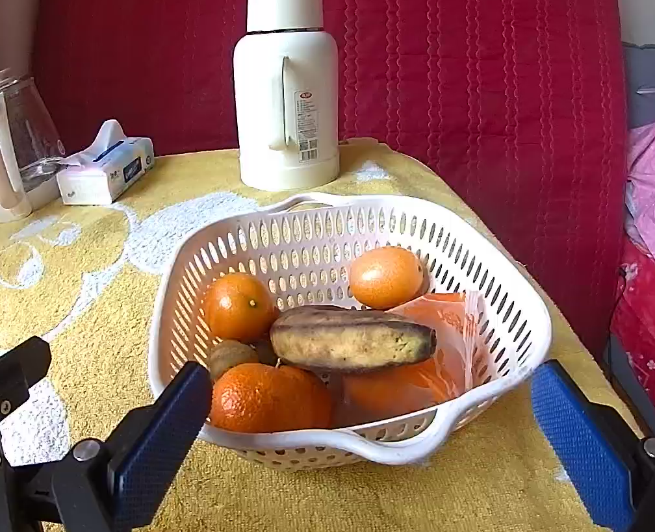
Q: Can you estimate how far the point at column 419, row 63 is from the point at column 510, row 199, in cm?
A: The distance is about 41.3 centimetres.
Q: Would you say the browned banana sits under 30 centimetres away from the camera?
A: Yes.
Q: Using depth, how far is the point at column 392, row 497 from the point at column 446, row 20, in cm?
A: ~101.6 centimetres
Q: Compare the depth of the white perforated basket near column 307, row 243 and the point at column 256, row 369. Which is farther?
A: I think the white perforated basket near column 307, row 243.
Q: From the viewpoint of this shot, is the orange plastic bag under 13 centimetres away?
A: No.
